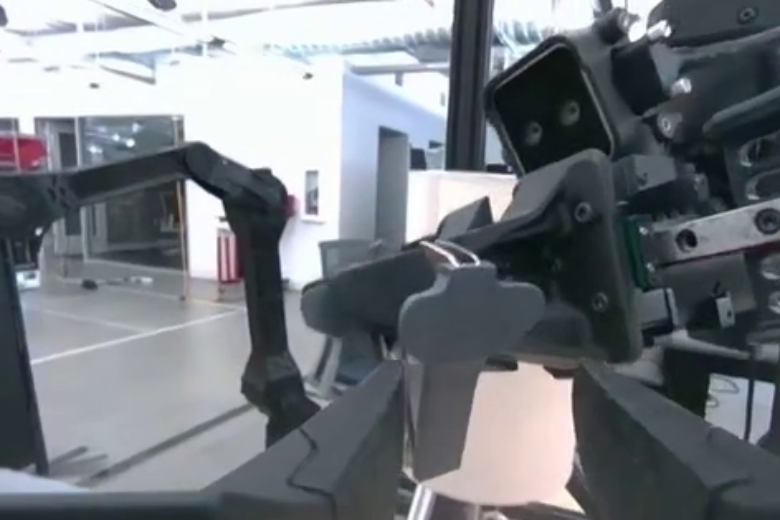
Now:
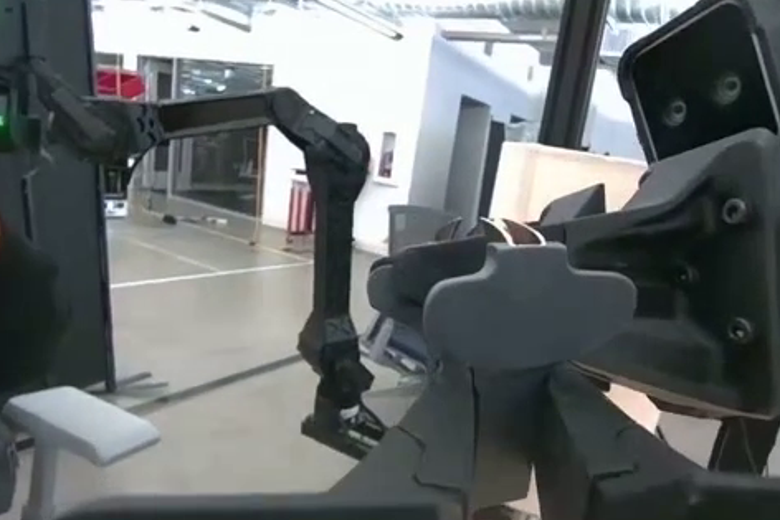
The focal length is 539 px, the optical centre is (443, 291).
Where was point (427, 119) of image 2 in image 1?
[347, 154]
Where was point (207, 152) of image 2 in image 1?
[122, 211]
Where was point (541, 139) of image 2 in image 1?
[448, 163]
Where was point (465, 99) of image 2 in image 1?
[382, 130]
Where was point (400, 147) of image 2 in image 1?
[324, 184]
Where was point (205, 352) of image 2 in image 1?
[144, 416]
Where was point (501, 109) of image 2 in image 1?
[419, 137]
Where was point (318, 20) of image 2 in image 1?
[224, 67]
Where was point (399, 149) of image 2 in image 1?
[323, 186]
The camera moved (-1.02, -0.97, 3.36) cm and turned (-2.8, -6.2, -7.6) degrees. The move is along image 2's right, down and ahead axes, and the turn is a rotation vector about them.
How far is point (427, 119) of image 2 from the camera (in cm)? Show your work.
Match in image 1: (347, 154)
Lens distortion: small
Without the rotation = (347, 154) rotated by (2.8, 6.2, 7.6) degrees = (426, 120)
Shift in x = 426 - 427 = -1 px, too small to triangulate
Depth: about 508.4 cm
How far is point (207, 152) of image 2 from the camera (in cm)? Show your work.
Match in image 1: (122, 211)
Lens distortion: small
Without the rotation = (122, 211) rotated by (2.8, 6.2, 7.6) degrees = (208, 153)
Shift in x = 208 - 207 = 1 px, too small to triangulate
Depth: about 579.7 cm
